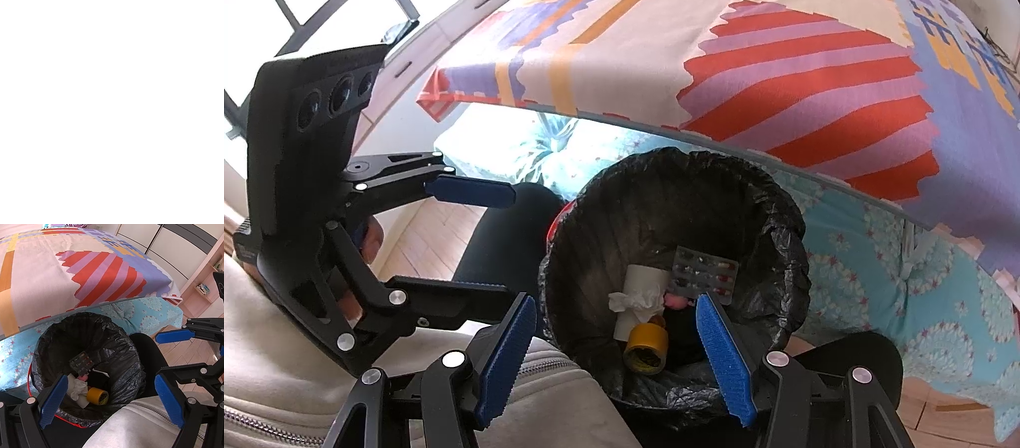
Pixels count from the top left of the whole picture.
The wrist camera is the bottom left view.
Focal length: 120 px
Roughly how far is the point at <165, 283> from the point at <19, 344> in the actual scene in inches?
Answer:
Approximately 20.1 inches.
The point at <192, 357>: more than 20 inches from the lens or not?
Answer:
Yep.
Which one is more in the foreground, the point at <19, 367> or the point at <165, 283>?
Answer:
The point at <19, 367>.
What distance is the point at <31, 276> from the camera at in inches?
Answer:
Approximately 6.0 inches.
